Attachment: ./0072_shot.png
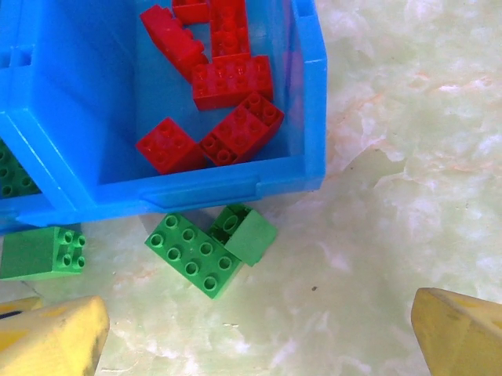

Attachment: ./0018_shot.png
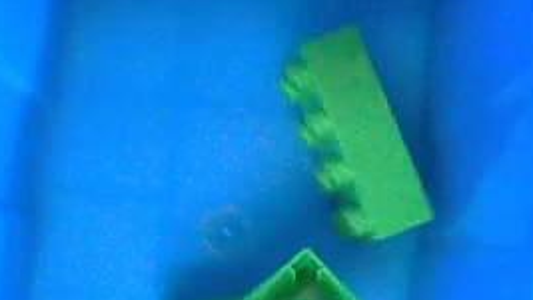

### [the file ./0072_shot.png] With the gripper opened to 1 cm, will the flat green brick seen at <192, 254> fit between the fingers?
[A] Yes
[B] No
B

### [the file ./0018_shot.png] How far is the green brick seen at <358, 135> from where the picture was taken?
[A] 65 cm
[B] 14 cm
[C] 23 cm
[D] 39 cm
C

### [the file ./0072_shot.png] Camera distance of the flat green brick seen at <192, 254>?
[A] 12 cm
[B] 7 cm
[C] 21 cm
C

